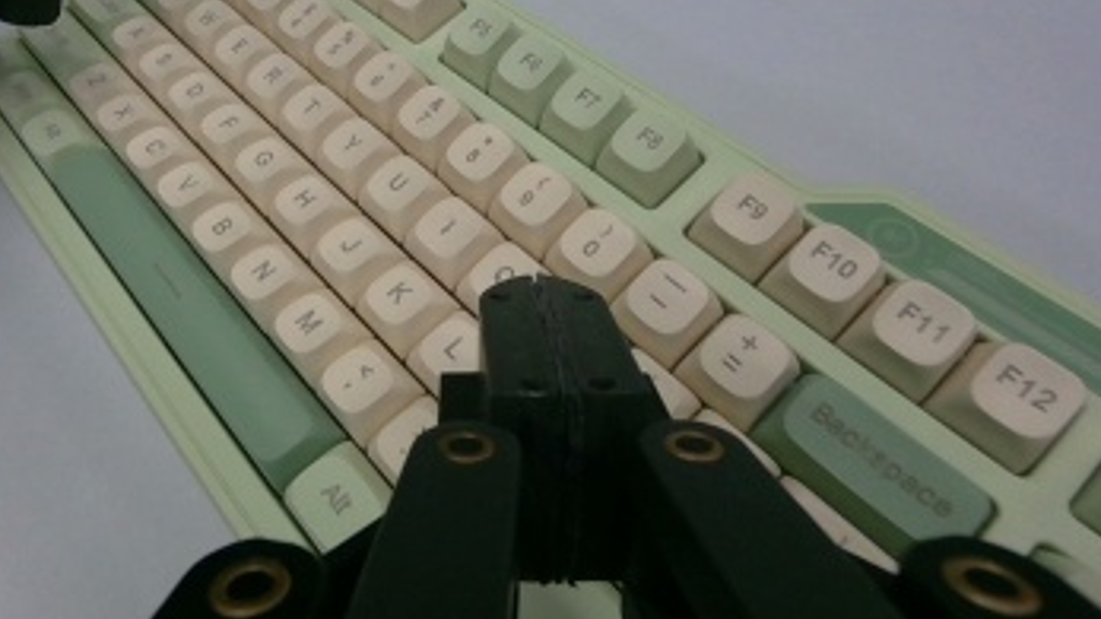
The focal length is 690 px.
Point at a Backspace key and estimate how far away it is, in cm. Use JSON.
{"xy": [880, 465], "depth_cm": 11.9}
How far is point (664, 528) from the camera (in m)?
0.06
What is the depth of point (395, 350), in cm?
15.1
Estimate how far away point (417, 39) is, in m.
0.20
